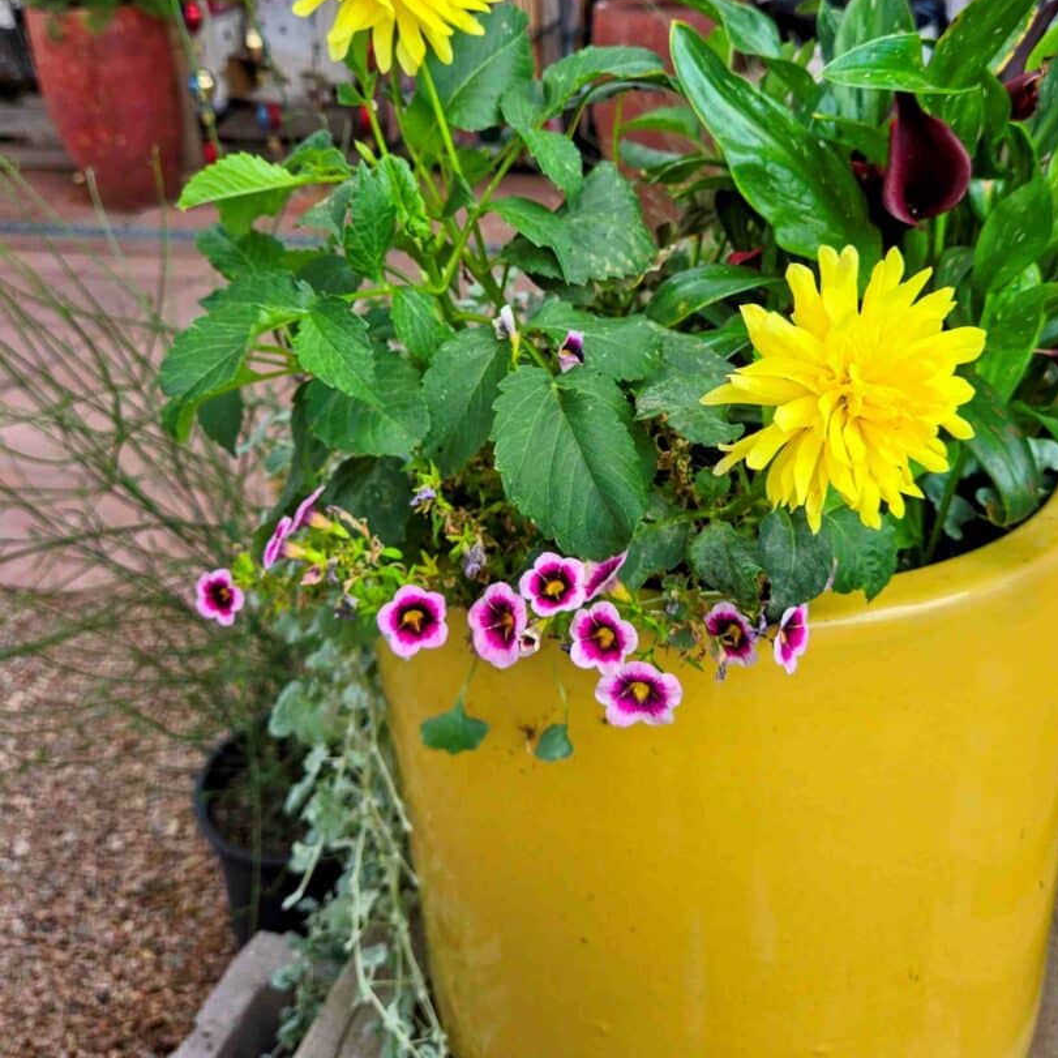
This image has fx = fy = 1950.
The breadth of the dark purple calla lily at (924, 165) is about 5 cm.
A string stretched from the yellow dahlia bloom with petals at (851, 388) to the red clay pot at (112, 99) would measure 334 cm.
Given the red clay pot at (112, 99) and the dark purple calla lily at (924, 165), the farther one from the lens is the red clay pot.
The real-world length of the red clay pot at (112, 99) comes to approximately 43 cm.
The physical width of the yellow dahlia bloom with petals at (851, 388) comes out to 12 cm.
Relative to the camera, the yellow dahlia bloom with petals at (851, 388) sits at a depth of 98 cm.
